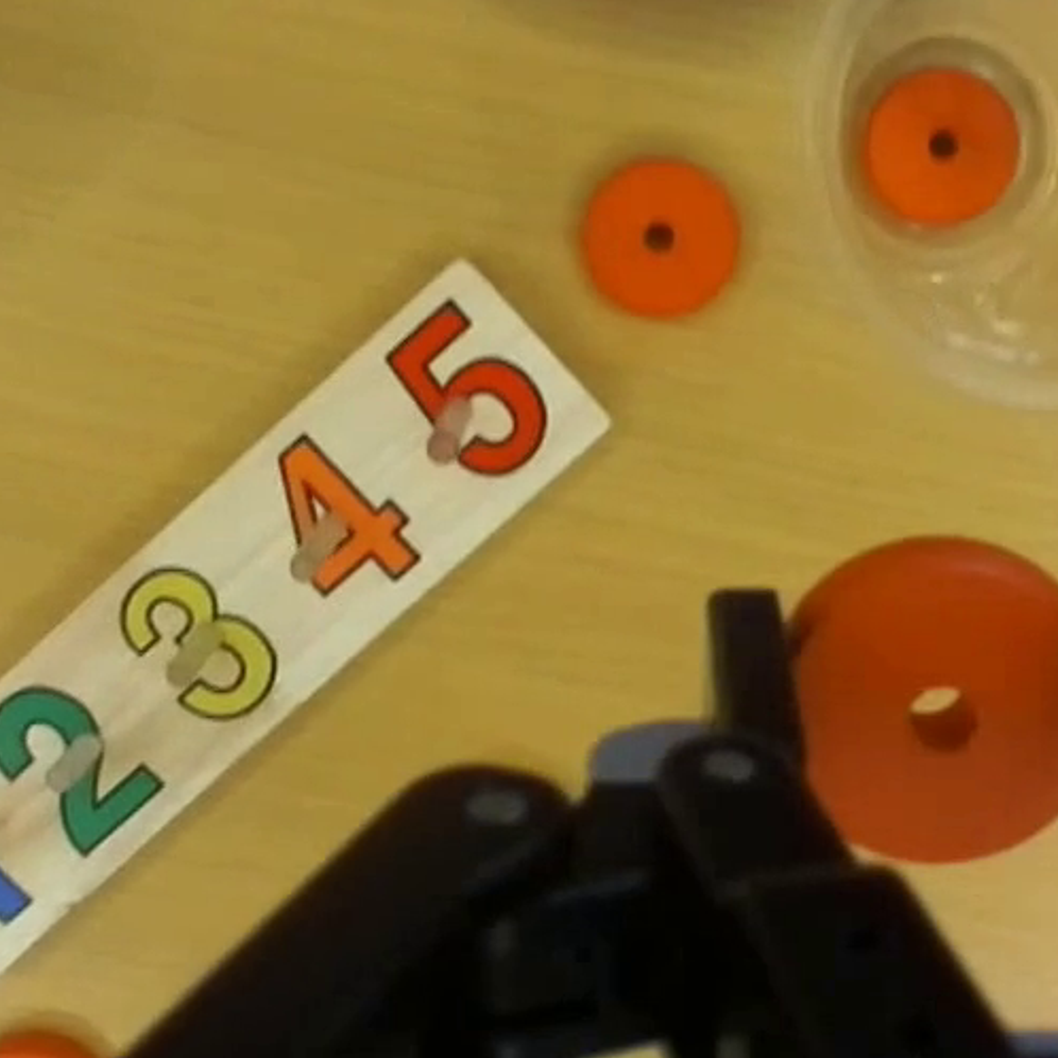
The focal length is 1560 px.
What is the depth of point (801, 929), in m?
0.10
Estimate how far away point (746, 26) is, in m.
0.37
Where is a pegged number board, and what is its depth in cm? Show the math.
Position in the image: (434, 434)
Opposite edges: (142, 549), (290, 710)
Apparent size = √((290 − 142)² + (710 − 549)²) = 219 px
Actual size ≈ 5.3 cm
Distance from the camera = focal length × actual size ÷ apparent size = 1560 × 5.3 ÷ 219 = 37.8 cm
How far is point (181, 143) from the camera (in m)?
0.37
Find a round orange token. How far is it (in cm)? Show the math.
Position in the image: (952, 678)
Opposite edges: (930, 539), (975, 856)
Apparent size = √((975 − 930)² + (856 − 539)²) = 320 px
Actual size ≈ 3.6 cm
Distance from the camera = focal length × actual size ÷ apparent size = 1560 × 3.6 ÷ 320 = 17.6 cm
